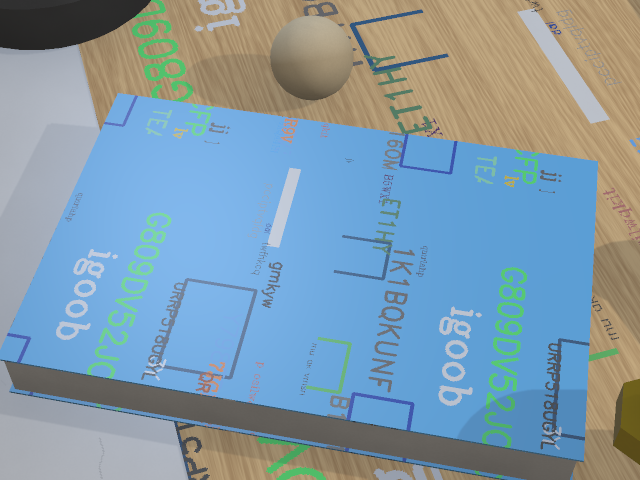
Distance from the surface at column 501, row 457 to the surface at column 580, row 134?
Answer: The estimated distance from the surface at column 501, row 457 to the surface at column 580, row 134 is 20 cm.
Distance from camera to the ball seen at column 311, row 57 minus distance to the book seen at column 321, row 289: what is it?
Answer: Subtracting the depth of the book seen at column 321, row 289 from that of the ball seen at column 311, row 57 gives 8 cm.
From the viewpoint of this shot, is the surface at column 22, row 198 under 80 cm away? Return a boolean.
Answer: true
does the surface at column 139, row 233 exceed 30 cm in distance from the camera
Return a boolean.
Answer: true
Distance from camera: which is greater, the surface at column 501, row 457 or the surface at column 636, row 258?
Answer: Between the surface at column 636, row 258 and the surface at column 501, row 457, the one that lies farther from the camera is the surface at column 636, row 258.
